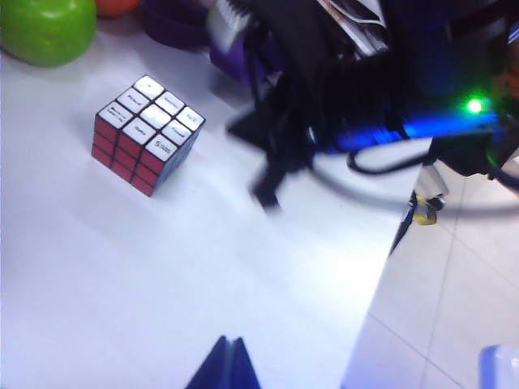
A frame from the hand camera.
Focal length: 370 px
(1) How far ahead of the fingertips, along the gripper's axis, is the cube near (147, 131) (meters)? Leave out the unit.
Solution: 0.185
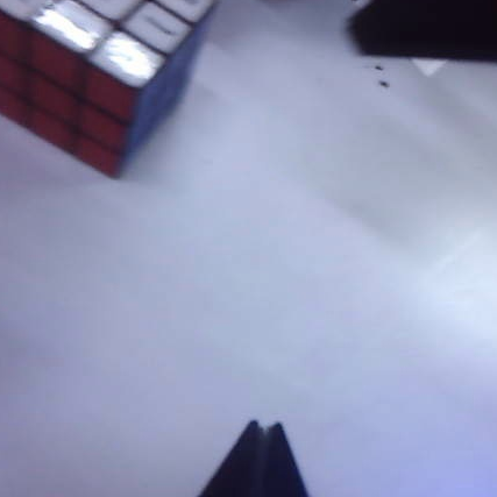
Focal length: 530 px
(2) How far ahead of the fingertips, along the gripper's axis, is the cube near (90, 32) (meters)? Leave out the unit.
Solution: 0.107
